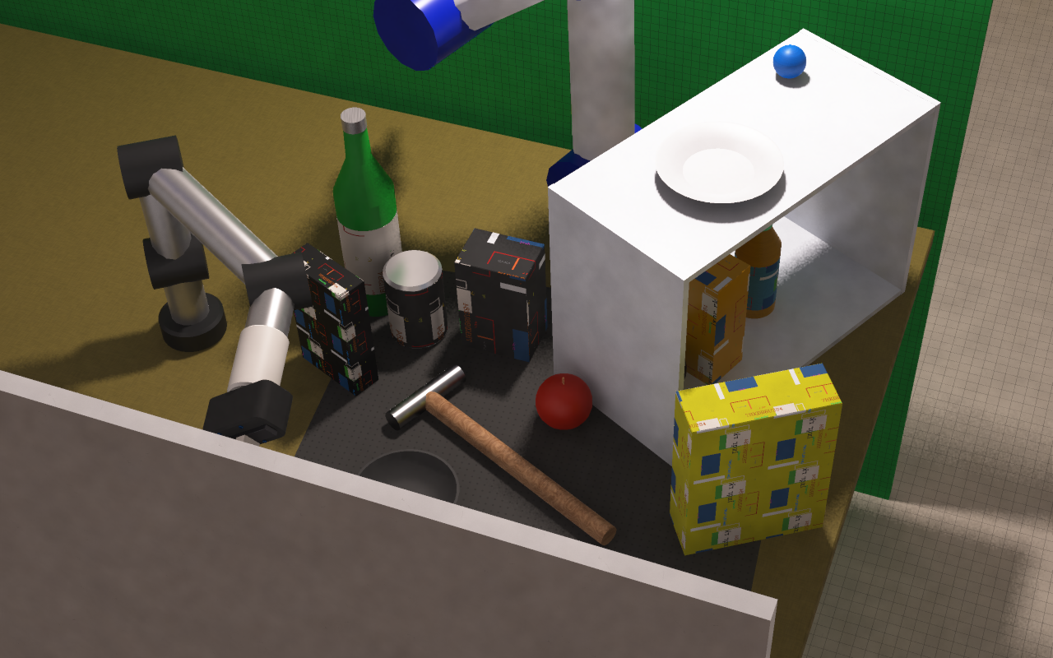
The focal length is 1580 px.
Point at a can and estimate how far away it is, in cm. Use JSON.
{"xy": [415, 298], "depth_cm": 195.3}
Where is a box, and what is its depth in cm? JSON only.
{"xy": [753, 457], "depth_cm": 168.1}
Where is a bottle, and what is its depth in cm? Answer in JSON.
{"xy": [365, 211], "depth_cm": 193.5}
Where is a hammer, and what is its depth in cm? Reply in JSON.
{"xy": [495, 450], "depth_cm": 186.7}
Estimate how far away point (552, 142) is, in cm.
234.5
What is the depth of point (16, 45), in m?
2.523
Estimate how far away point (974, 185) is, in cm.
315.6
